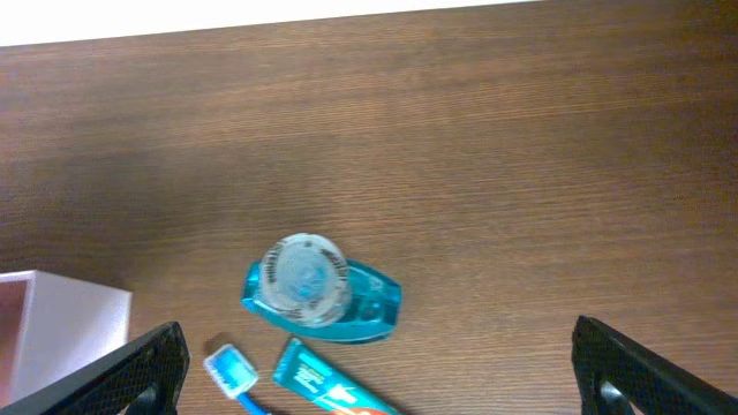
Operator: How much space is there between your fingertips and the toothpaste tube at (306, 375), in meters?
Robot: 0.202 meters.
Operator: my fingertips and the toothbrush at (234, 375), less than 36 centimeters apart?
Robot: Yes.
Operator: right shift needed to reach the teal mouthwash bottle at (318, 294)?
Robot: No.
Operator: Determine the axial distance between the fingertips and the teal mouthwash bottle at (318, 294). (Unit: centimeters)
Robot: 3.4 centimeters.
